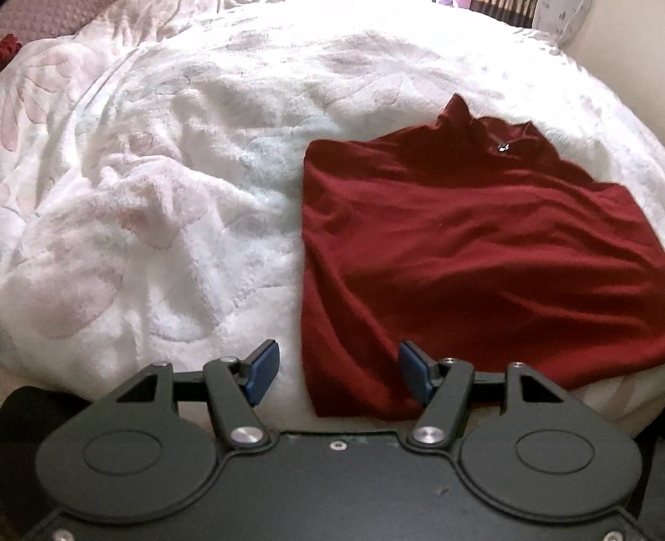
How far does the white fleecy blanket at column 175, row 233 lie from the point of view of this shot?
(A) 13 centimeters
(B) 20 centimeters

(B) 20 centimeters

In this picture, how far from the camera is the surface at column 95, row 257?
(A) 4 centimeters
(B) 40 centimeters
(C) 8 centimeters
(D) 18 centimeters

(D) 18 centimeters

Work out how far the surface at column 269, row 505 is from the white fleecy blanket at column 175, row 233.
(A) 38 centimeters
(B) 11 centimeters
(C) 20 centimeters

(C) 20 centimeters

How far does the surface at column 269, row 505 lie from the point of view of this shot?
(A) 4 centimeters
(B) 2 centimeters
(C) 15 centimeters
(D) 8 centimeters

(A) 4 centimeters

How far from the camera would you say the surface at column 107, row 224 is?
(A) 9 centimeters
(B) 42 centimeters
(C) 20 centimeters
(D) 4 centimeters

(C) 20 centimeters

the depth at the surface at column 176, row 275?
(A) 19 centimeters
(B) 11 centimeters

(A) 19 centimeters

what depth is the surface at column 592, row 270 at
(A) 14 centimeters
(B) 41 centimeters
(C) 28 centimeters
(D) 20 centimeters

(D) 20 centimeters

Is the surface at column 502, row 307 nearer than 8.9 centimeters to the camera or not?
(A) No
(B) Yes

(A) No

